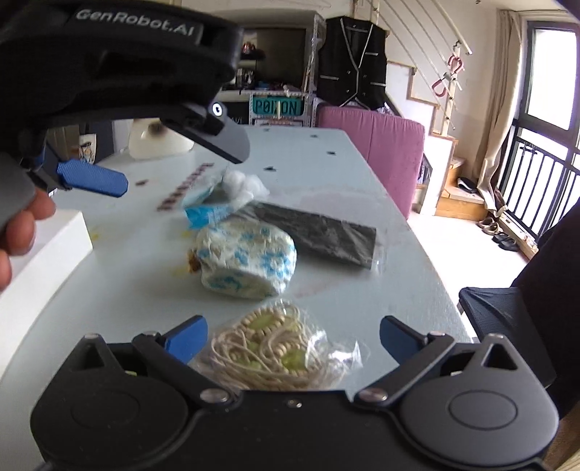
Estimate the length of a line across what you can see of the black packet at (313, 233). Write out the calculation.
Actual size ≈ 16.6 cm
Edges: (236, 214), (374, 249)
Size in the image = sqrt((374 - 236)^2 + (249 - 214)^2) = 142 px
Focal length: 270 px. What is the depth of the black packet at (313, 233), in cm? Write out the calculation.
Depth = focal length * actual size / size in the image = 270 * 16.6 / 142 = 31.6 cm
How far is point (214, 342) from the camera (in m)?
0.147
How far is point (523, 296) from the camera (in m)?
0.693
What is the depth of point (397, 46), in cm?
134.1
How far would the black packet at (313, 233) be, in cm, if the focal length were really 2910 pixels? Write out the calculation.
Depth = focal length * actual size / size in the image = 2910 * 16.6 / 142 = 340.2 cm
